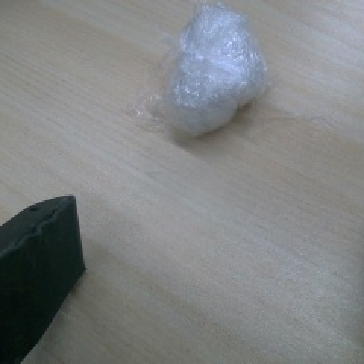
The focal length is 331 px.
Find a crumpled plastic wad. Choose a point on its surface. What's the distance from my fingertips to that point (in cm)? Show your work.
Where the fingertips would meet: pixel (235, 200), depth ~ 11.2 cm
Crumpled plastic wad: pixel (213, 70), depth ~ 10.9 cm
Forward = object depth - fingertip depth = 10.9 - 11.2 = -0.3 cm
Right of the fingertips ~ -0.7 cm
Down from the fingertips ~ -4.3 cm
Distance = sqrt(forward**2 + right**2 + down**2) = sqrt((-0.3)**2 + (-0.7)**2 + (-4.3)**2) = 4.4 cm
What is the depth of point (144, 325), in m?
0.093
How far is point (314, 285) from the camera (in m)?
0.098
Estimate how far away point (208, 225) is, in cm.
10.7
